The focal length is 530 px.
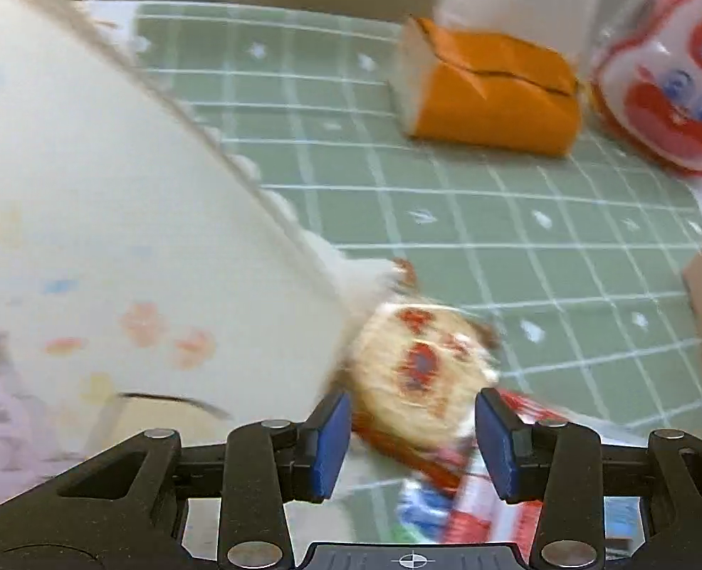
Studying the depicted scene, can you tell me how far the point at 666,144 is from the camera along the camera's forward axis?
465 mm

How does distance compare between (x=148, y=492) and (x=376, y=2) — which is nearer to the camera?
(x=148, y=492)

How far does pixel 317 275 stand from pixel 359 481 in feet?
0.320

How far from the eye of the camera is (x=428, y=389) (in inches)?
9.86

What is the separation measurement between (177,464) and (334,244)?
238 millimetres

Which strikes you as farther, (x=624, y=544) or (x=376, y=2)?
(x=376, y=2)

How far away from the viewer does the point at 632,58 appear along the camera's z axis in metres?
0.429

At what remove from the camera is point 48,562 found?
56 mm

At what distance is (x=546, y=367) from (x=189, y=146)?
9.37 inches

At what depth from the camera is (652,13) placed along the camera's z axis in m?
0.401

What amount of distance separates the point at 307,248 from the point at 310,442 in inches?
5.05

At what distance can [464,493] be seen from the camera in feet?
0.725

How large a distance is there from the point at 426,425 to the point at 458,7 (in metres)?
0.304

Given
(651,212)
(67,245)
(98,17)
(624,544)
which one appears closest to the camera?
(67,245)

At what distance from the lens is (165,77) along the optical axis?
384mm

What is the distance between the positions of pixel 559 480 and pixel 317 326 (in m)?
0.161

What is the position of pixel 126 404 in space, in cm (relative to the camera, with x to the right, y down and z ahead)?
(-6.3, 3.3, 13.6)

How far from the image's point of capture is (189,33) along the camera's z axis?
0.395 m

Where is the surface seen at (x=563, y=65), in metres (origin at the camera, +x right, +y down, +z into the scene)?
(0.175, -0.185, 0.395)

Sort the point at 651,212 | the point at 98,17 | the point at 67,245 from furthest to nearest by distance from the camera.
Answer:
the point at 651,212
the point at 98,17
the point at 67,245

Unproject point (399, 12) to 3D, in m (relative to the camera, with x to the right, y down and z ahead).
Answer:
(0.078, -0.491, 0.871)

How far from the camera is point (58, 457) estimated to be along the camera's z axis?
11.1 centimetres

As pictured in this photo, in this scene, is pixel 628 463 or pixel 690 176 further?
pixel 690 176
